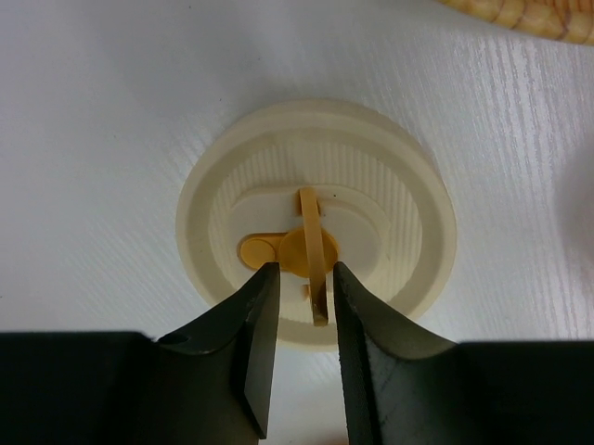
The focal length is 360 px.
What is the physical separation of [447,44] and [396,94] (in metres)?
0.022

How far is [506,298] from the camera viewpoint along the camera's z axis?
0.556 feet

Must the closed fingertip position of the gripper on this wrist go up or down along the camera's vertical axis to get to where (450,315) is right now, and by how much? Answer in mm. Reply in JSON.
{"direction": "down", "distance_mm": 27}

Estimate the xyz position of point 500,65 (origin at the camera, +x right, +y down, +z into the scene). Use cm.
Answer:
(6.8, -5.4, 12.3)

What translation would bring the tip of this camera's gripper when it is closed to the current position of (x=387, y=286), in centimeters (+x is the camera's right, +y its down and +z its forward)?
(3.6, 0.9, 0.8)

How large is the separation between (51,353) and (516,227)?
165 millimetres

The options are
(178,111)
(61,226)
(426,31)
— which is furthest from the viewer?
(61,226)

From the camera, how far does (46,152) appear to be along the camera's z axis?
6.21 inches

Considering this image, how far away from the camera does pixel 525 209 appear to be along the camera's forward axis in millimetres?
147

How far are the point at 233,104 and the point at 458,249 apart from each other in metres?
0.113

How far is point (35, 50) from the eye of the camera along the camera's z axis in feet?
0.449

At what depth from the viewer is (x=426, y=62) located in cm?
12.5

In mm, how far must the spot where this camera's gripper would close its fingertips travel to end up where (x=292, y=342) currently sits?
47

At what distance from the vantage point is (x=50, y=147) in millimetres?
156

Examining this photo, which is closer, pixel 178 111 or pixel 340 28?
pixel 340 28

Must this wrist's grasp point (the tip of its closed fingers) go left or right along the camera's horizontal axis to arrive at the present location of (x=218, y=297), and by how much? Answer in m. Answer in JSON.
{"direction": "left", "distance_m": 0.040}

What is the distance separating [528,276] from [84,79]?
205 millimetres

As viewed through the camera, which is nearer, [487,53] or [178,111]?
[487,53]

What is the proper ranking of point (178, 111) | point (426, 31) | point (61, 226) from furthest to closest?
1. point (61, 226)
2. point (178, 111)
3. point (426, 31)

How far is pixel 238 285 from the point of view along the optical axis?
0.167 m

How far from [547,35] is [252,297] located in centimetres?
10.6

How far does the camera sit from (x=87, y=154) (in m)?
0.156

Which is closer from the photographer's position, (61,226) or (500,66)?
(500,66)

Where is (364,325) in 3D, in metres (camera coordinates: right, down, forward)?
(0.014, 0.023, 0.081)

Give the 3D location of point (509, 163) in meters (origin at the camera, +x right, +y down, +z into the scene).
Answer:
(0.080, -0.023, 0.139)

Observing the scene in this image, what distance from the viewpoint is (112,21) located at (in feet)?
0.424

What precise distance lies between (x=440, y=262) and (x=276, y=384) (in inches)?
5.05
